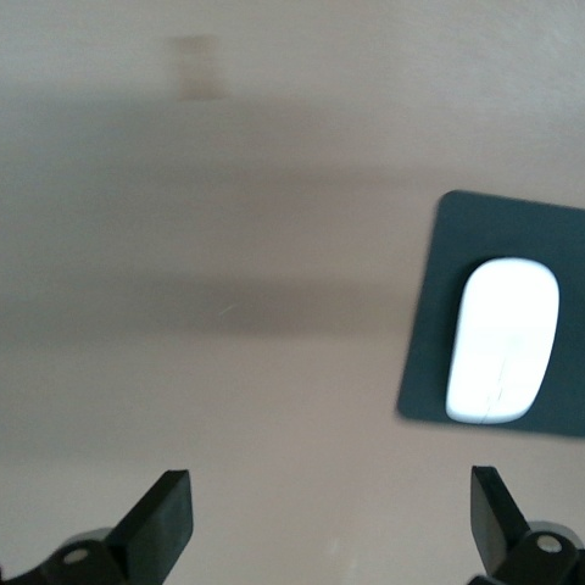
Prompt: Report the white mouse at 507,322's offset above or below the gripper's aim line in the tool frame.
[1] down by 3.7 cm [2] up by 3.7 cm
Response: 2

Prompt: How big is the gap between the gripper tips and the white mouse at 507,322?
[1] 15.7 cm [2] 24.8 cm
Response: 1

